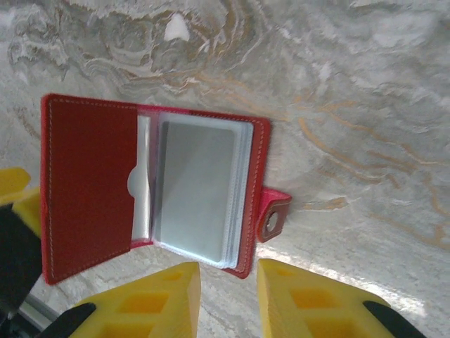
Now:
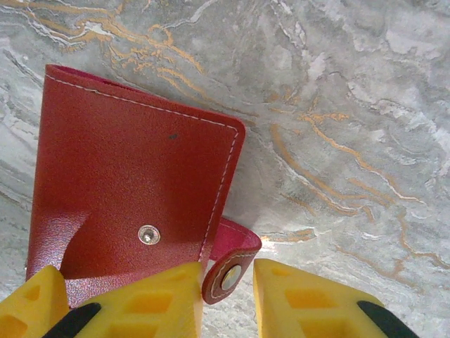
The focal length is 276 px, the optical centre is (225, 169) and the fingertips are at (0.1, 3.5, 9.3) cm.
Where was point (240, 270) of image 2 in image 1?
[277, 216]
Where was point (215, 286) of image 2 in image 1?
[264, 229]
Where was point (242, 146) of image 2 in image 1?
[271, 136]
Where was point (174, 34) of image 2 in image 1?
[232, 73]
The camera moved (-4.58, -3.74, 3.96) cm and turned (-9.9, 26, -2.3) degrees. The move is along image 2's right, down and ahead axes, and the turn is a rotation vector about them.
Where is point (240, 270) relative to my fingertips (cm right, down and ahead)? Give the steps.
Match in image 1: (277, 216)
Lens distortion: small
Without the rotation = (277, 216) rotated by (9.9, -26, 2.3) degrees = (148, 167)
Shift in y = 167 - 270 = -103 px
Pixels from centre = 167 - 169 = -2 px
Depth = (focal length · move down - pixels from centre · move ahead) / shift = (276 · (-3.74) - (-2) · 3.96) / (-103) = (-1032.24 - (-7.92)) / (-103) = -1024.32 / (-103) = 9.9 cm
Right of the camera = (x - centre x) · depth / focal length = (240 - 225) · 9.9 / 276 = 0.5 cm
Down from the camera = (y - centre y) · depth / focal length = (270 - 169) · 9.9 / 276 = 3.6 cm
Offset = (right, down, depth) - fingertips = (0.5, 3.6, 9.9) - (0.1, 3.5, 9.3) = (0.4, 0.1, 0.6) cm
Would the fingertips close on that exact spot? yes
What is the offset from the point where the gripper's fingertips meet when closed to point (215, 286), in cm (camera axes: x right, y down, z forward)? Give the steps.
Match in image 1: (264, 229)
Lens distortion: small
Without the rotation = (264, 229) rotated by (9.9, -26, 2.3) degrees = (134, 180)
Shift in y = 180 - 286 = -106 px
Pixels from centre = 180 - 169 = 11 px
Depth = (focal length · move down - pixels from centre · move ahead) / shift = (276 · (-3.74) - 11 · 3.96) / (-106) = (-1032.24 - 43.56) / (-106) = -1075.8 / (-106) = 10.1 cm
Right of the camera = (x - centre x) · depth / focal length = (215 - 225) · 10.1 / 276 = -0.4 cm
Down from the camera = (y - centre y) · depth / focal length = (286 - 169) · 10.1 / 276 = 4.3 cm
Offset = (right, down, depth) - fingertips = (-0.4, 4.3, 10.1) - (0.1, 3.5, 9.3) = (-0.5, 0.8, 0.8) cm
Would the fingertips close on that exact spot? maybe
